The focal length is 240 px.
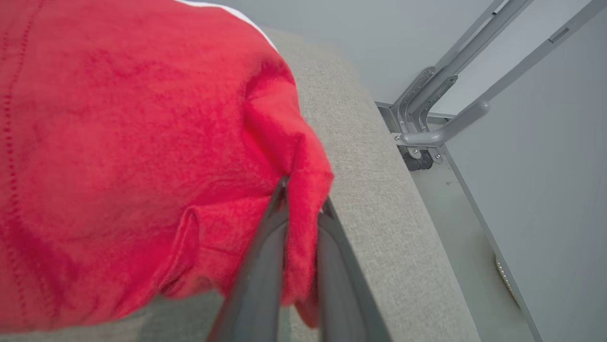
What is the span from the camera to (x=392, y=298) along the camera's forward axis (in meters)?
0.152

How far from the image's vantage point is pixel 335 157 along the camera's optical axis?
0.190m

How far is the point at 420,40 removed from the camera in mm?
589

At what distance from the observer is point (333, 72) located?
0.261 meters

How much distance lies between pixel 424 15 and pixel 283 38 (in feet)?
1.519

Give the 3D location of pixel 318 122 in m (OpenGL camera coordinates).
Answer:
(0.013, 0.042, -0.204)

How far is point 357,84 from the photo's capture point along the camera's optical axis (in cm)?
27.0

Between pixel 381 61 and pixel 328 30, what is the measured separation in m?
0.181

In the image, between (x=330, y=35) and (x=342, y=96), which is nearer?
(x=342, y=96)

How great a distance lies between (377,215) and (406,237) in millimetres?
29

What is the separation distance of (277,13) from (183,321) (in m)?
0.576

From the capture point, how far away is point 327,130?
0.665 ft

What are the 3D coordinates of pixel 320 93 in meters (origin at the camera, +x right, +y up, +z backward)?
(0.017, 0.076, -0.229)

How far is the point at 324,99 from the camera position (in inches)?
8.90

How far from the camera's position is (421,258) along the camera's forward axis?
0.586 feet

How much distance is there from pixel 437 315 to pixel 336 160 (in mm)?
130

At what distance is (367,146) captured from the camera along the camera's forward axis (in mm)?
216

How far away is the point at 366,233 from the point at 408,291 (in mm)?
47

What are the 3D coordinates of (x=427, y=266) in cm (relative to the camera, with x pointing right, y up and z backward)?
(9.4, -7.3, -17.7)
